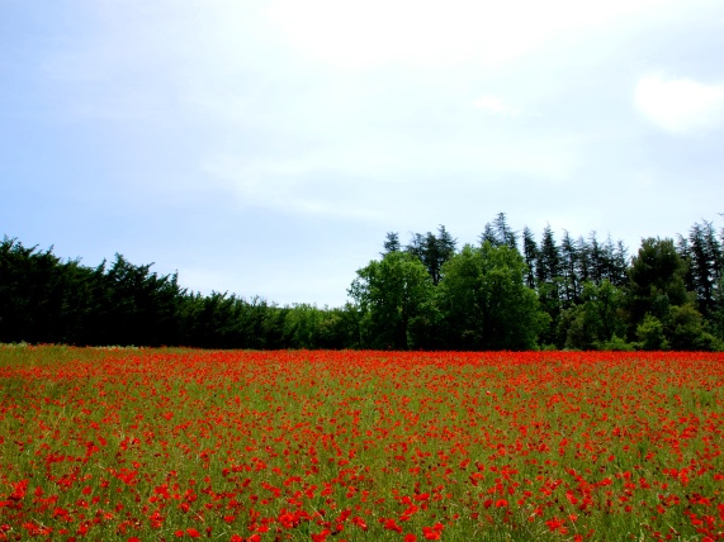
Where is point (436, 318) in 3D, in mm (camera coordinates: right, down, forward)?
(7323, 4652, 47084)

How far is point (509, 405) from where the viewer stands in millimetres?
11666

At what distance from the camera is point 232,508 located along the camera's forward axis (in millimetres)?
5402

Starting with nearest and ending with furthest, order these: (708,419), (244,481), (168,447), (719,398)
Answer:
(244,481) → (168,447) → (708,419) → (719,398)

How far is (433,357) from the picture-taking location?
66.9ft

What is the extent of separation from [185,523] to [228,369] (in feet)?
39.2

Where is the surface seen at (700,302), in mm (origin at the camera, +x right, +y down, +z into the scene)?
(45644, 4210, 64223)

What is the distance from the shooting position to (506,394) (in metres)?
12.9

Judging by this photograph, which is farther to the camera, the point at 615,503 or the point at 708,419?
the point at 708,419

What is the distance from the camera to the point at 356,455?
7.94 meters

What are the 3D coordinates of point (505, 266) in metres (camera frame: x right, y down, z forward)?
(13.68, -0.41, 45.87)

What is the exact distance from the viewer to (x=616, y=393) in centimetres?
1253

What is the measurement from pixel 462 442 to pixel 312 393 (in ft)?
19.1

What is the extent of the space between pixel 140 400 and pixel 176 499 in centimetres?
712

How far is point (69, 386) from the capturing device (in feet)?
43.2

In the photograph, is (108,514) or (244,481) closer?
(108,514)

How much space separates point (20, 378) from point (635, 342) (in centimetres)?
4329

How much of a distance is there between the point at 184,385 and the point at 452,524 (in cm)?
1070

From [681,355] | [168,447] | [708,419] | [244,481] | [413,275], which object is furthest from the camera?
[413,275]

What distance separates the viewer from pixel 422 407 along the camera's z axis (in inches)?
451

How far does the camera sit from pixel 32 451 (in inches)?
308

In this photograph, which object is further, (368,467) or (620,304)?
(620,304)

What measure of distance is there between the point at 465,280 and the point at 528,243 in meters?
27.4
